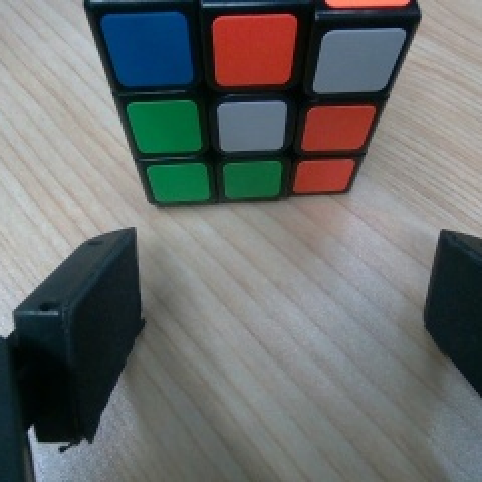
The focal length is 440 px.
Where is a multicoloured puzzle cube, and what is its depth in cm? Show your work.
Location: (254, 95)
Endpoints: (115, 102), (384, 102)
Span in the image = 384 - 115 = 269 px
Real span ≈ 4.9 cm
Depth = focal length × real span / span in the image = 440 × 4.9 / 269 = 8.0 cm
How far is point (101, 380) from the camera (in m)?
0.070
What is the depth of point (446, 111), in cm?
13.6
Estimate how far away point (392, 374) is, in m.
0.098
